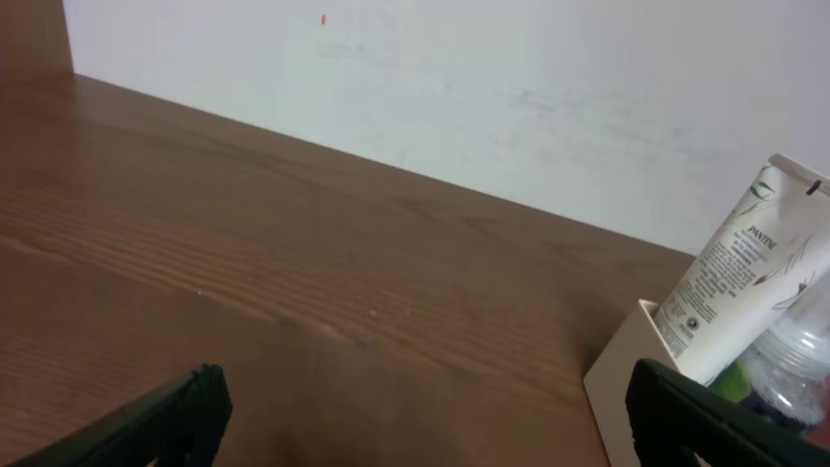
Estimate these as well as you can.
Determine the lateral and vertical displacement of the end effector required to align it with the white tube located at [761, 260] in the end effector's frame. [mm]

right by 197, down by 45

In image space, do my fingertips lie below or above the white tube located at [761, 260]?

below

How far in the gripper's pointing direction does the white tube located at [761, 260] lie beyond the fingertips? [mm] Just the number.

137

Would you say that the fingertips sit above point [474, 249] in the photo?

no

